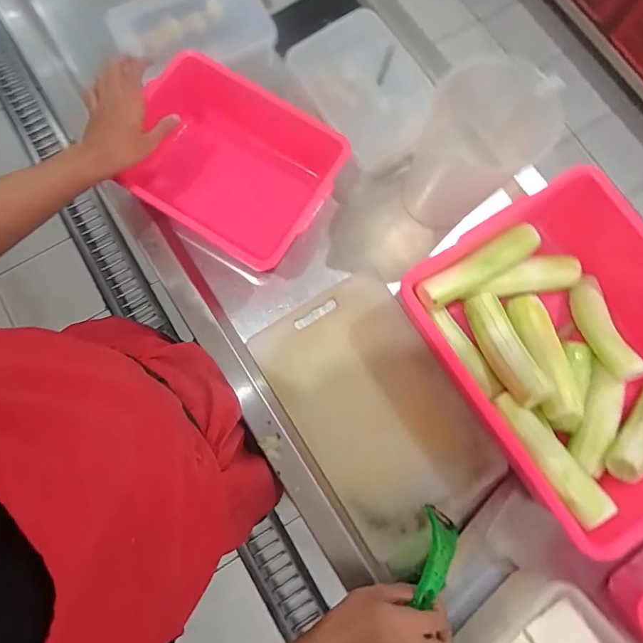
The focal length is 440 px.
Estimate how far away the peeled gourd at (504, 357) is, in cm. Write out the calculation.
Edge pixels: (472, 297), (541, 405)
Physical span: about 17.2 cm
Span in the image = sqrt((541 - 472)^2 + (405 - 297)^2) = 128 px
Distance from the camera = focal length * physical span / span in the image = 440 * 17.2 / 128 = 59.1 cm
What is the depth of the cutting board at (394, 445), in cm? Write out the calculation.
Edge pixels: (315, 296), (461, 524)
Physical span: about 38.8 cm
Span in the image = sqrt((461 - 315)^2 + (524 - 296)^2) = 271 px
Distance from the camera = focal length * physical span / span in the image = 440 * 38.8 / 271 = 63.0 cm
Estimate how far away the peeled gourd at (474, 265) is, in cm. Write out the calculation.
Edge pixels: (424, 303), (538, 231)
Physical span: about 18.4 cm
Span in the image = sqrt((538 - 424)^2 + (303 - 231)^2) = 135 px
Distance from the camera = focal length * physical span / span in the image = 440 * 18.4 / 135 = 60.0 cm
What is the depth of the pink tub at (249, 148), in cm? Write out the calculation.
Edge pixels: (144, 89), (325, 202)
Physical span: about 32.1 cm
Span in the image = sqrt((325 - 144)^2 + (202 - 89)^2) = 213 px
Distance from the camera = focal length * physical span / span in the image = 440 * 32.1 / 213 = 66.3 cm
